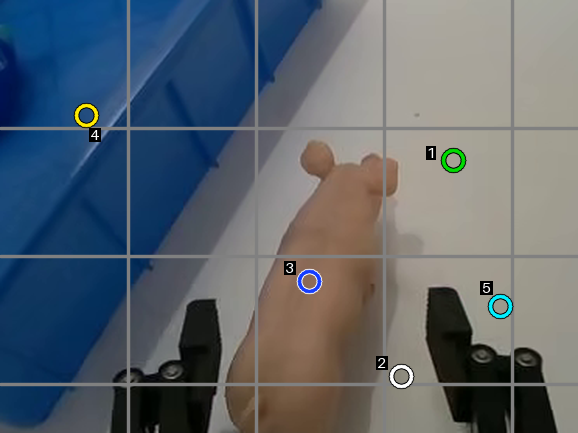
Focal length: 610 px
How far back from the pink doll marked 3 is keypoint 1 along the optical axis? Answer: 6.5 centimetres.
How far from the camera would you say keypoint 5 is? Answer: 20.1 centimetres.
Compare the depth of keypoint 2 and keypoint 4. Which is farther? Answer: Keypoint 4.
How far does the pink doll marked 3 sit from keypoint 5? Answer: 7.5 centimetres.
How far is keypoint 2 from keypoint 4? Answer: 17.2 centimetres.
